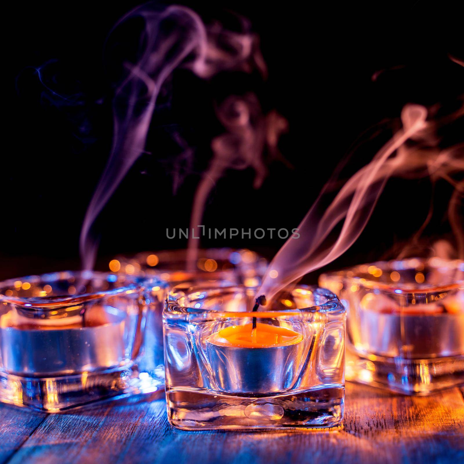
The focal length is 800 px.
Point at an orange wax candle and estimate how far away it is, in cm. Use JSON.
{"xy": [255, 336], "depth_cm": 31.3}
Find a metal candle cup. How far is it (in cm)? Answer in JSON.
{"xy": [255, 364], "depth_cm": 30.5}
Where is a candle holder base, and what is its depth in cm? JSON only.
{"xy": [255, 409], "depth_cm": 30.9}
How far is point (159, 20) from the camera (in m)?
0.455
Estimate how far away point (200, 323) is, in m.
0.310
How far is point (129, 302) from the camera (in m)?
0.348
